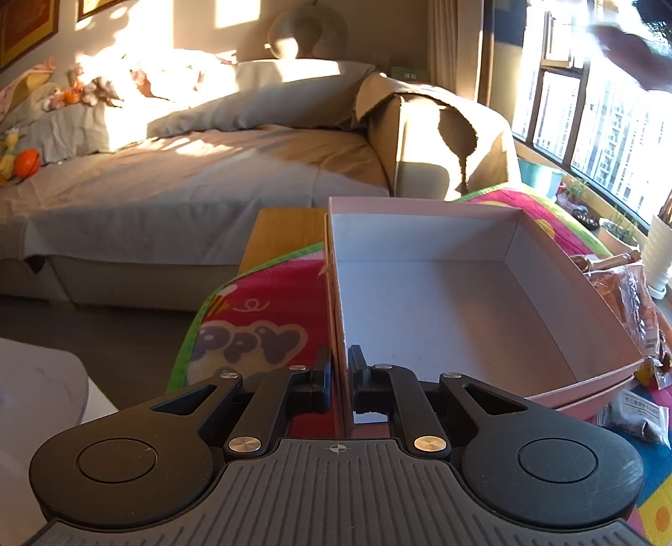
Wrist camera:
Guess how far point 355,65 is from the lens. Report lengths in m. Approximately 0.99 m.
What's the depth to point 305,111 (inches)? Depth: 41 in.
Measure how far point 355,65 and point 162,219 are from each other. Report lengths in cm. They're about 89 cm apart.
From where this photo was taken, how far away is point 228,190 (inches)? Looks like 26 in.
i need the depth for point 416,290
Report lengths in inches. Around 10 in.
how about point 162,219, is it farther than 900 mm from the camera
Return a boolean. false
